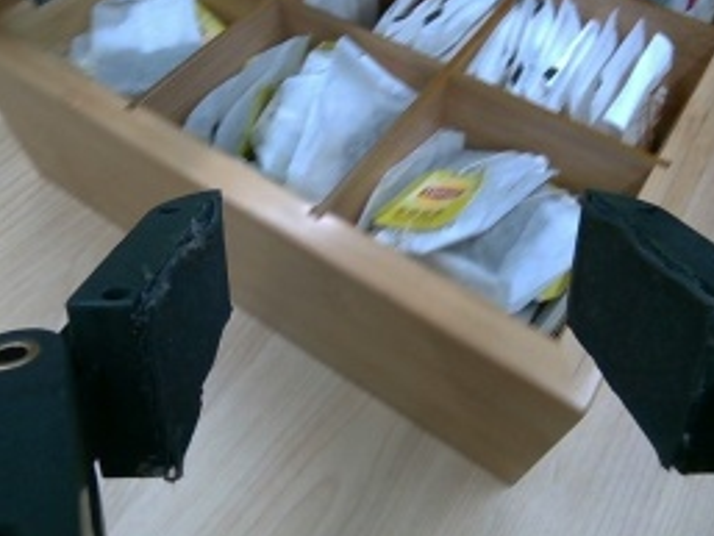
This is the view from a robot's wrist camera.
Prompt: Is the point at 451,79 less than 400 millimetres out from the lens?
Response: Yes

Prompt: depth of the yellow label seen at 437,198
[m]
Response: 0.17 metres

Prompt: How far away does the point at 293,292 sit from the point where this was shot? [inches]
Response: 7 inches

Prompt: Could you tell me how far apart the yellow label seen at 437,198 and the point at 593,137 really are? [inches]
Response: 2 inches

